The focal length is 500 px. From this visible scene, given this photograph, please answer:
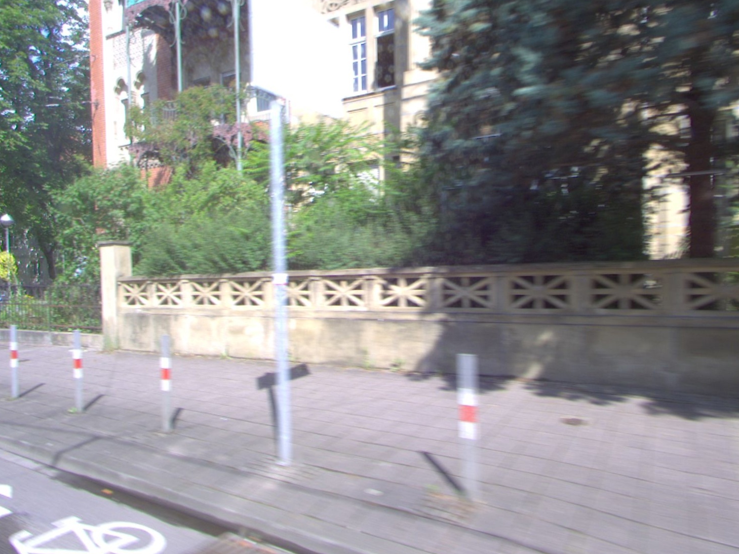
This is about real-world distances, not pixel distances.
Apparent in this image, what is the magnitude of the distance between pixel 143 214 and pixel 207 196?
9.51ft

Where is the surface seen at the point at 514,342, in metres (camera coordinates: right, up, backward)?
(1.78, -0.77, -6.10)

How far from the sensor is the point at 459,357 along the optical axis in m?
6.45

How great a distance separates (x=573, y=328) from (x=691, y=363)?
121 cm

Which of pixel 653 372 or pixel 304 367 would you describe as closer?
pixel 653 372

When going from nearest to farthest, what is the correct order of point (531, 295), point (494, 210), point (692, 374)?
point (692, 374)
point (531, 295)
point (494, 210)

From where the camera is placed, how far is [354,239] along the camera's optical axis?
319 inches

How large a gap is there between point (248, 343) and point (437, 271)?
345 cm

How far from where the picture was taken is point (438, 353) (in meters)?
6.59

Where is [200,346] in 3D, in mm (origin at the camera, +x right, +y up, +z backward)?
(-2947, -1162, -8667)

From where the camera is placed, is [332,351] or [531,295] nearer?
[531,295]

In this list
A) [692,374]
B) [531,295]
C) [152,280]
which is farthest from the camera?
[152,280]

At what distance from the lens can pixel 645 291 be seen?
5503 mm

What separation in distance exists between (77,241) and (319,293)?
653 cm

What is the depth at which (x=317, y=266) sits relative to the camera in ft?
25.9

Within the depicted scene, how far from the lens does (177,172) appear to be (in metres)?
14.1

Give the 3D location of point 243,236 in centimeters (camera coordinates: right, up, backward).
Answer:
(-224, 68, -885)

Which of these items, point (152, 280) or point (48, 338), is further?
point (48, 338)

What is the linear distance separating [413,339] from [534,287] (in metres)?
1.72

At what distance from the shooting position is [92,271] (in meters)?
10.5

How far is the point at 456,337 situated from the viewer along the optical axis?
21.2 ft

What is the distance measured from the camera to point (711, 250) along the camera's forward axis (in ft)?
19.5

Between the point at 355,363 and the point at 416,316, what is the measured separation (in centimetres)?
117
